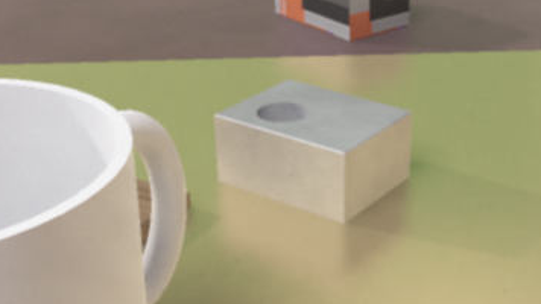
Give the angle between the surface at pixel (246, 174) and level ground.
90 deg
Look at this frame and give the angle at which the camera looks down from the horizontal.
25 deg
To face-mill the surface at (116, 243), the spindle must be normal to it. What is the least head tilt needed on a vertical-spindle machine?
89 deg
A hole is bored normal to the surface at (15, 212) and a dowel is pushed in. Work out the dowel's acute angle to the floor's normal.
88 deg
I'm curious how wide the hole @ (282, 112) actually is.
2 cm
